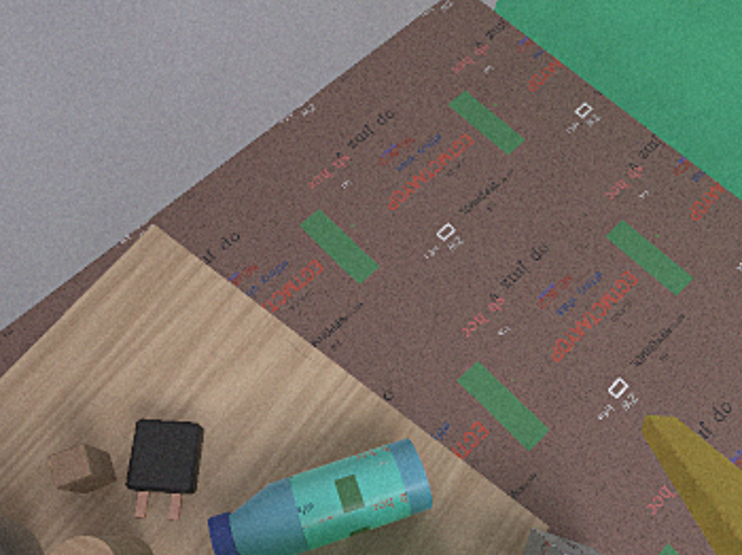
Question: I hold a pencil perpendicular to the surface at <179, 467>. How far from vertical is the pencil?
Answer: 2°

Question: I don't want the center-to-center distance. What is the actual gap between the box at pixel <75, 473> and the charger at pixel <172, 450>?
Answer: 11 millimetres

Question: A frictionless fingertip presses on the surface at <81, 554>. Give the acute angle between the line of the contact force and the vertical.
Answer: 0°

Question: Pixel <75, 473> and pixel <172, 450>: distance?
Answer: 62 millimetres

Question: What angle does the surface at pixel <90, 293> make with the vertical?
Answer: 89°

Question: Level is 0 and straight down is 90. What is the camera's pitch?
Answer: 67°

